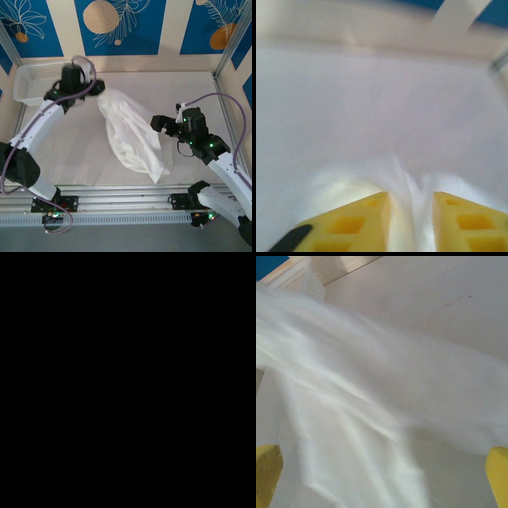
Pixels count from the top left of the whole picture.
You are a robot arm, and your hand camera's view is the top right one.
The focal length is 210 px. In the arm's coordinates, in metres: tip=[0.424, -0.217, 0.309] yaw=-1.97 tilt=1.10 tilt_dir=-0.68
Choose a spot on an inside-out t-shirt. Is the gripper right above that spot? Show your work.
Inside-out t-shirt: at (409, 181)
Where the gripper would land: (322, 241)
Error right in the image ≈ 0.138 m
Error up in the image ≈ 0.107 m
Image right, in the arm's axes = (cos(yaw), sin(yaw)) = (cos(-1.97), sin(-1.97)) = (-0.389, -0.921)
Image up, in the arm's axes = (-sin(yaw), cos(yaw)) = (0.921, -0.389)
Move = error right * image right + error up * image up = 0.138 * (-0.389, -0.921) + 0.107 * (0.921, -0.389) = (0.045, -0.169) m
Goal = tip + move = (0.424, -0.217) + (0.045, -0.169) = (0.469, -0.386) m
Length of the move = sqrt(0.045^2 + (-0.169)^2) = 0.175 m
Lined up (within 0.02 m)? 0.175 >= 0.02, so no
